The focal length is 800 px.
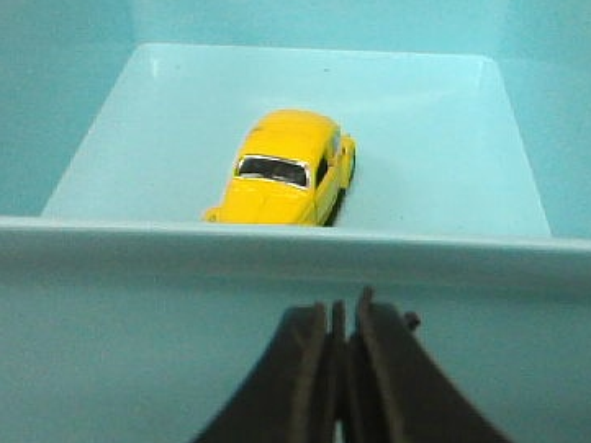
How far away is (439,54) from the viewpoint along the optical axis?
0.48 meters

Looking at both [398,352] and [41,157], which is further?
[41,157]

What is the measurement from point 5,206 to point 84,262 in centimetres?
13.9

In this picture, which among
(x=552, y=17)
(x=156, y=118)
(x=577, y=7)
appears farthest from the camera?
(x=156, y=118)

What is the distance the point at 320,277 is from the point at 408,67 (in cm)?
30.3

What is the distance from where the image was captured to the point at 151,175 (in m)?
0.38

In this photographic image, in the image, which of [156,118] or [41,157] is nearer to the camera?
[41,157]

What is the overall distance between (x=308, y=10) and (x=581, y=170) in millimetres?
220

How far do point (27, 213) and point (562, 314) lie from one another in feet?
0.74

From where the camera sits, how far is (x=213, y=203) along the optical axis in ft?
1.19

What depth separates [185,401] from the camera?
0.23 metres

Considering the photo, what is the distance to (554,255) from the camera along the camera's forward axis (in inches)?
7.01

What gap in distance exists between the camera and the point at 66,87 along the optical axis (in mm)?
372

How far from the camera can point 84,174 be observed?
37.7 cm

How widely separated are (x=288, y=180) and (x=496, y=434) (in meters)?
0.24

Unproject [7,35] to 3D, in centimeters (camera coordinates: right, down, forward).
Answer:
(-11.0, -7.1, 31.0)

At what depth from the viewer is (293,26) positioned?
47.9 centimetres

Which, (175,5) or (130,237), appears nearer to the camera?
(130,237)

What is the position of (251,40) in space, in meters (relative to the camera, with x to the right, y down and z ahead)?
(-0.027, -0.111, 0.486)

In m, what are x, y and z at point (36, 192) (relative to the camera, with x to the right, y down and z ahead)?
(-0.109, -0.013, 0.345)

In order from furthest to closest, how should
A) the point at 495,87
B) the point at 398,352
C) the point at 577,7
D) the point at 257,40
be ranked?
the point at 257,40, the point at 495,87, the point at 577,7, the point at 398,352

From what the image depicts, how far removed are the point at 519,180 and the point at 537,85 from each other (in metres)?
0.05

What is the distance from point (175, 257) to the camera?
0.616 ft
